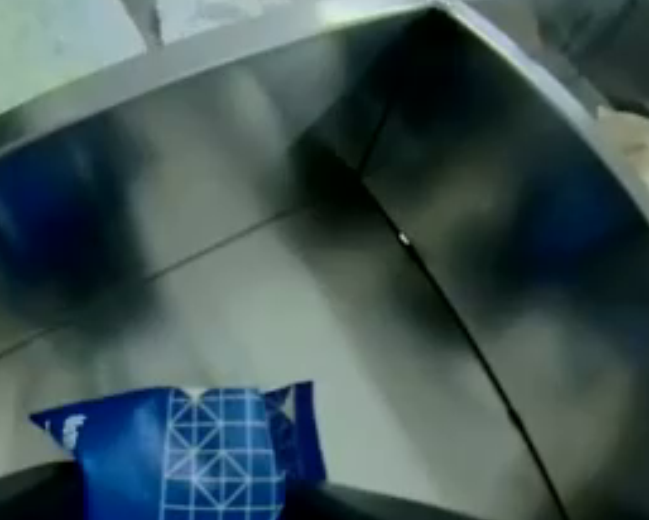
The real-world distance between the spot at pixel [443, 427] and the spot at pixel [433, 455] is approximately 1.0 cm.
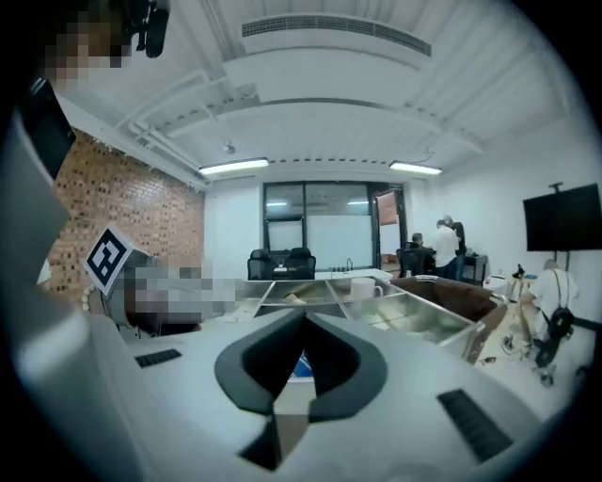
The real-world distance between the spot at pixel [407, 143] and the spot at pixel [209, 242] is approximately 439.2 cm.
